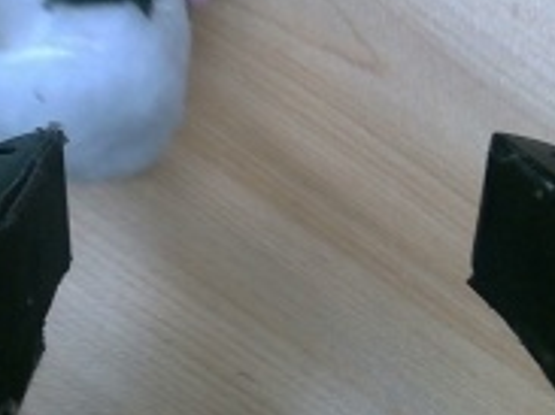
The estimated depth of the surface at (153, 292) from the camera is 160 millimeters.
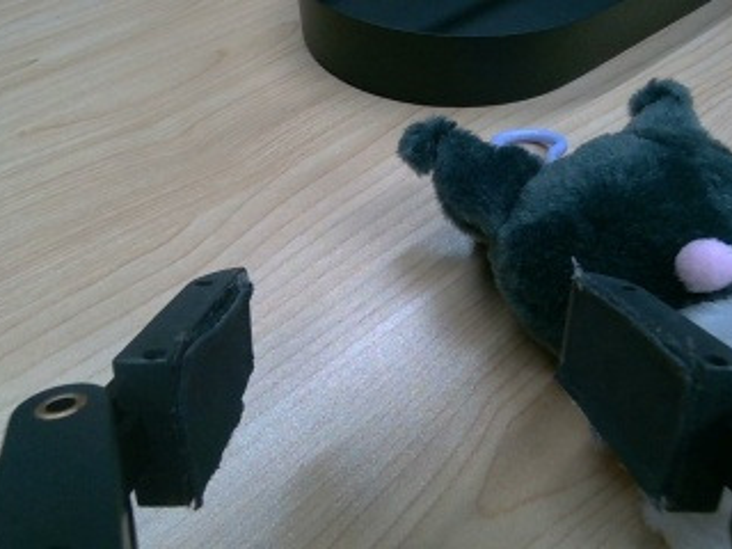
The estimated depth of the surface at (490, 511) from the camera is 116 millimeters.
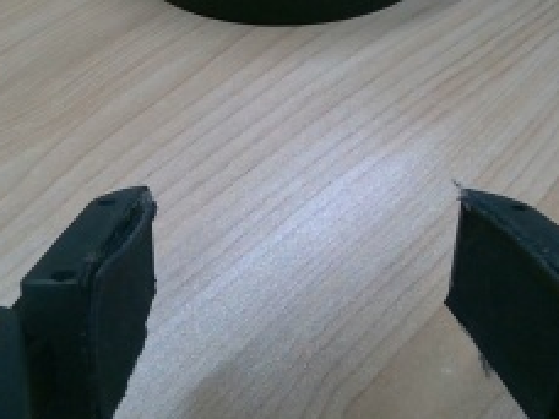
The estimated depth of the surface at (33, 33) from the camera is 195 millimeters.
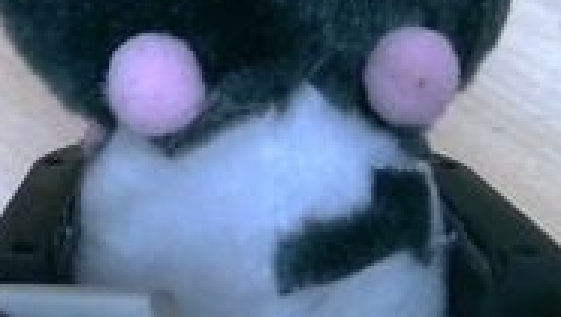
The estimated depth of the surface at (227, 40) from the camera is 64 millimeters.
